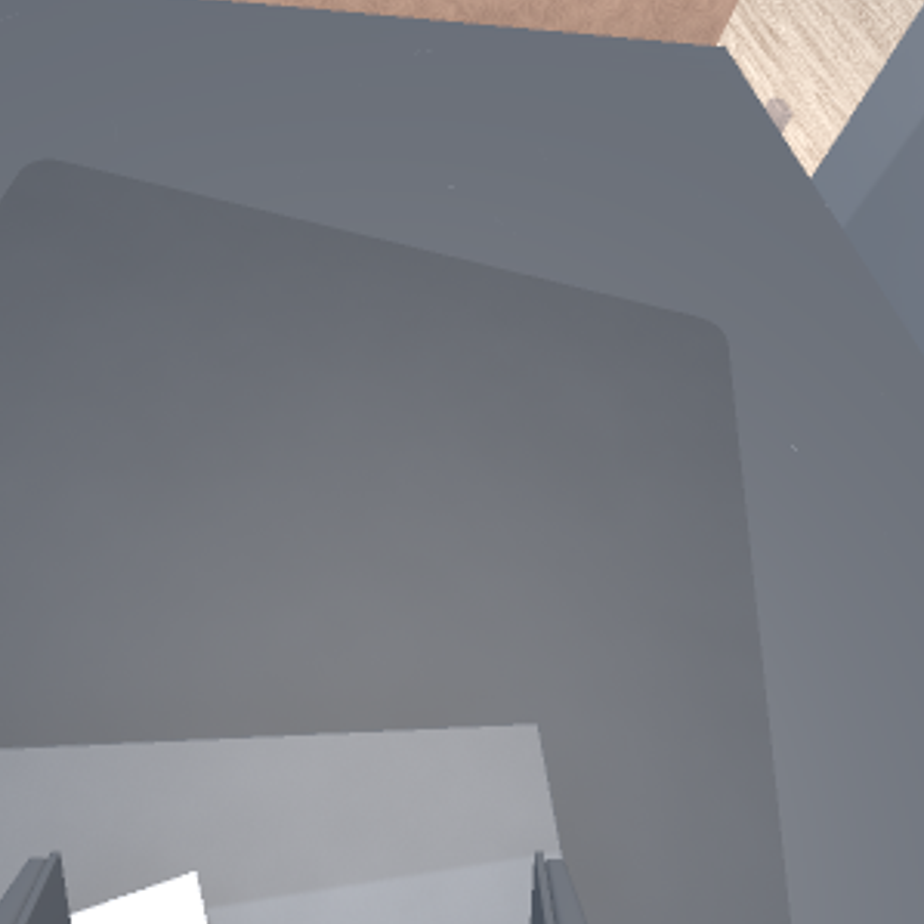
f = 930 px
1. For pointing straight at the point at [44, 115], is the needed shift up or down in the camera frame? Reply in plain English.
To aim directly at the point at [44, 115], the end effector must shift, in its own camera frame, up.
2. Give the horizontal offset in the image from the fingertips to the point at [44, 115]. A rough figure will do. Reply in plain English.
The side-to-side move that centers the gripper on the point at [44, 115] is 0.16m to the left.
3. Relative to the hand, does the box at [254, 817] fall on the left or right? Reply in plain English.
To center on the box at [254, 817], the arm must translate left.
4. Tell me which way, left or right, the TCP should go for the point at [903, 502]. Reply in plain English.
Measured against the claw, the point at [903, 502] lies right.
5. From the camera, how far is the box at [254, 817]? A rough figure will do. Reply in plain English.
The box at [254, 817] lies at roughly 0.23m from the camera.
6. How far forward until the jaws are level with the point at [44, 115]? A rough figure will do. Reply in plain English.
The remaining forward travel before the fingers are even with the point at [44, 115] is 0.36m.
